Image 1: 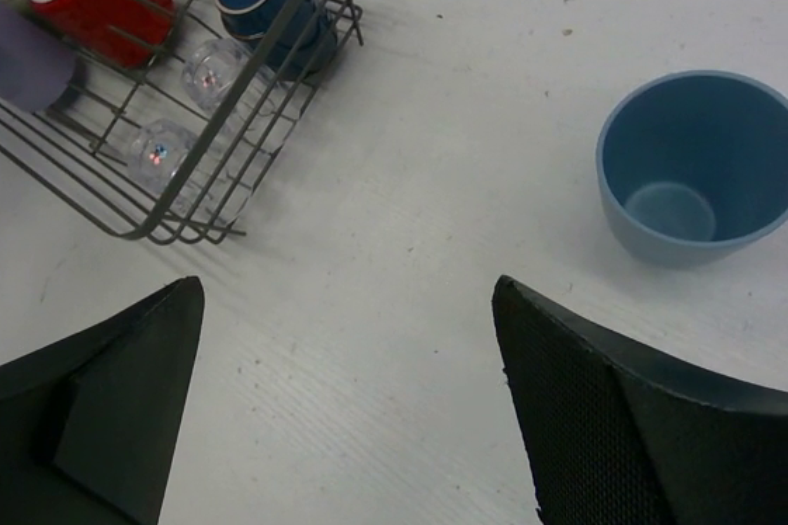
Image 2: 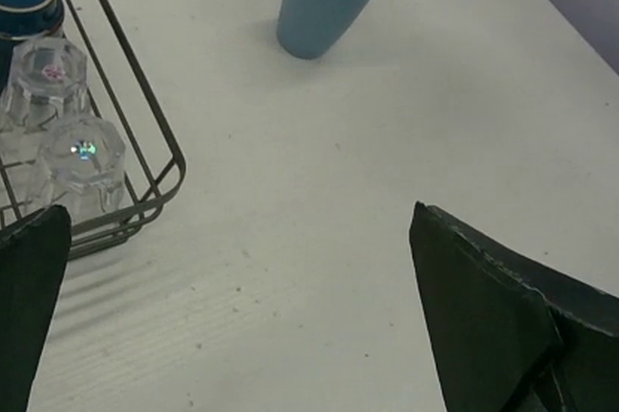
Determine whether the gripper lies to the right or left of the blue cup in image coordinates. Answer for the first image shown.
left

